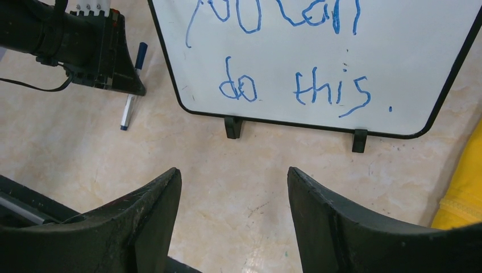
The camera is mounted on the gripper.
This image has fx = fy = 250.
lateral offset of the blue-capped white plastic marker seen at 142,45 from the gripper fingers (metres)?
From here, 0.160m left.

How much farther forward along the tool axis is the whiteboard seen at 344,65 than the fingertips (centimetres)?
The whiteboard seen at 344,65: 12.5cm.

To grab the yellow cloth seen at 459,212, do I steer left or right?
Going by the photo, right.

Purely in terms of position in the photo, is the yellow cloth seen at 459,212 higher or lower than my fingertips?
The yellow cloth seen at 459,212 is lower in the photo.

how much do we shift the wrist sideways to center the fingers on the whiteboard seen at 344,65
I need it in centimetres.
It's 10.4cm right.

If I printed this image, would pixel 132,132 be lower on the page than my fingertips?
No.

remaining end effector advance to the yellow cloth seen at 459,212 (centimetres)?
Around 1.5cm forward.

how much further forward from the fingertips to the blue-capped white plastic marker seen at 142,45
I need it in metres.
I'd say 0.303m.

